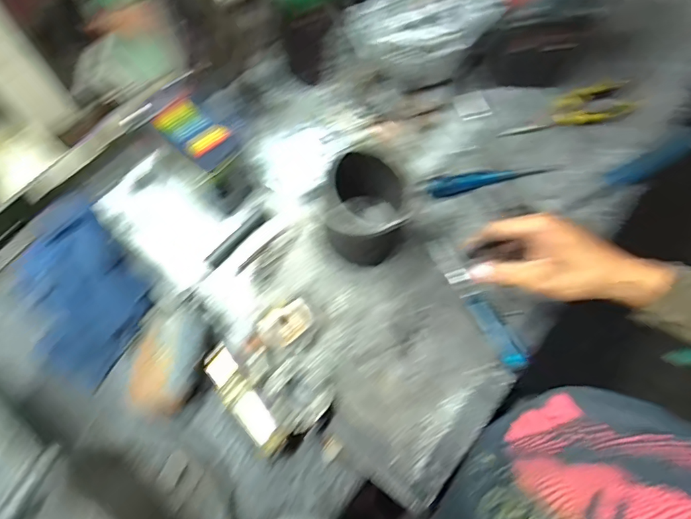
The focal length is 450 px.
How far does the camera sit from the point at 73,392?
0.564 meters

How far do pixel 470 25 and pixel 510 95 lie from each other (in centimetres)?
14.9

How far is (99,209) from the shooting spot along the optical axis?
1.969ft

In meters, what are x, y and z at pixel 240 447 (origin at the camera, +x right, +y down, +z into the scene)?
(-0.132, 0.234, 0.554)

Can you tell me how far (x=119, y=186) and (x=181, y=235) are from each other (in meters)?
0.111

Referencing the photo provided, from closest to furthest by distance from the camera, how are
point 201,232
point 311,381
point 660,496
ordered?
point 660,496
point 311,381
point 201,232

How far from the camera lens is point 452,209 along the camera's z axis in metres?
0.649

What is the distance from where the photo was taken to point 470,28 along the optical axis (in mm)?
629

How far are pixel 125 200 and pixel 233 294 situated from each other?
0.672 feet

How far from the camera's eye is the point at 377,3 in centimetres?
63.0

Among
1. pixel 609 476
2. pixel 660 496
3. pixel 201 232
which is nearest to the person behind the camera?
pixel 660 496

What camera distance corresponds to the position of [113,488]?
45.5 cm

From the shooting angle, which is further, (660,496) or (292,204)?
(292,204)

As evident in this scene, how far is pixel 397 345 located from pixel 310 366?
0.115 m

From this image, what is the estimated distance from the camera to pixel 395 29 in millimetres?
582

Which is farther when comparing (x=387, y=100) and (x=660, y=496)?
(x=387, y=100)

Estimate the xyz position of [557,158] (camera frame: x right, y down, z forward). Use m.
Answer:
(0.312, -0.149, 0.689)

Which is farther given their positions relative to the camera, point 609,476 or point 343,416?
point 343,416

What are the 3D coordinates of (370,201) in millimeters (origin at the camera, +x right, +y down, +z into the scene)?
(34, -82, 642)

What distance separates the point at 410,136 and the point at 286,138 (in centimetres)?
19.5

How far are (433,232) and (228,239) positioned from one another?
11.03 inches

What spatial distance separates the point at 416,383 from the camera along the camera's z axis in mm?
562

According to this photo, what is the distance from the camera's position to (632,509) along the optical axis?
0.275m
